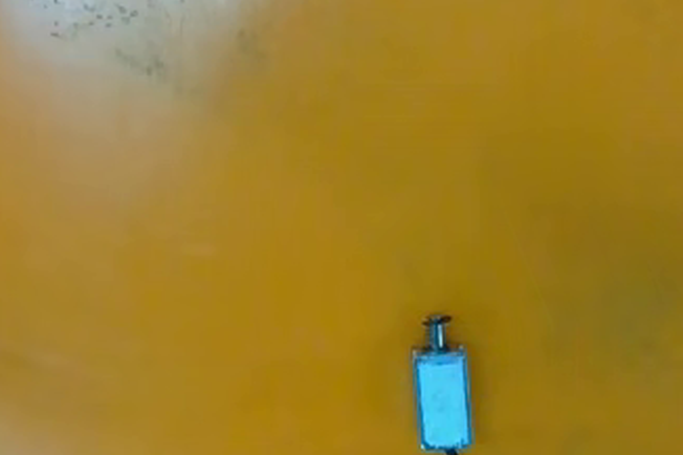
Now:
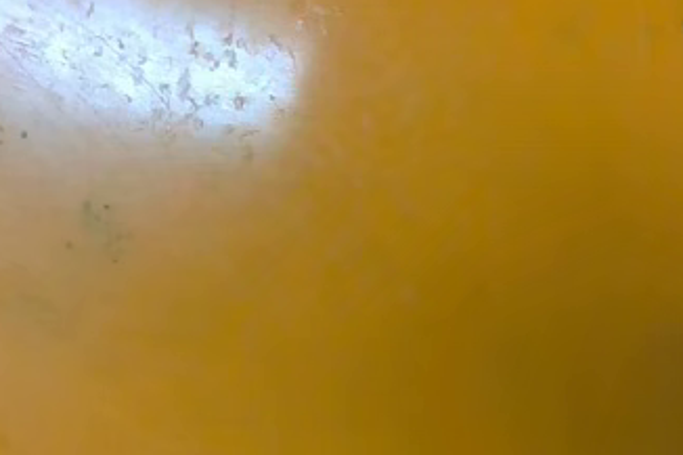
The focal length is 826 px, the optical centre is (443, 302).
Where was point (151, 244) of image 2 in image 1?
[279, 62]
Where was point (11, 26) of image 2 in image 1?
out of view
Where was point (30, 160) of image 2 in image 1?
[207, 1]
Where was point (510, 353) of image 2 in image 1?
[491, 152]
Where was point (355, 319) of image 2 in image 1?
[399, 121]
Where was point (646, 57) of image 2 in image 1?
out of view
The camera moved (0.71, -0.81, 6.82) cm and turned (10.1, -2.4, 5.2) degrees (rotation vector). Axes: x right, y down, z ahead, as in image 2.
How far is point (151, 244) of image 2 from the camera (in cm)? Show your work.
Match in image 1: (279, 62)
Lens distortion: small
Without the rotation = (279, 62) rotated by (-10.1, 2.4, -5.2) degrees = (306, 228)
Disparity in x = 306 − 151 = 155 px
Pixels from centre = 306 − 443 = -137 px
Depth = (focal length × move right − pixels from centre × move ahead) / disparity = (826 × 0.71 − (-137) × 6.82) / 155 = (586.46 − (-934.34)) / 155 = 1520.8 / 155 = 9.8 cm
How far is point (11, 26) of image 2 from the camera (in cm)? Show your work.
Match in image 1: out of view, so can't triangulate
Depth by eye ≈ 9.6 cm
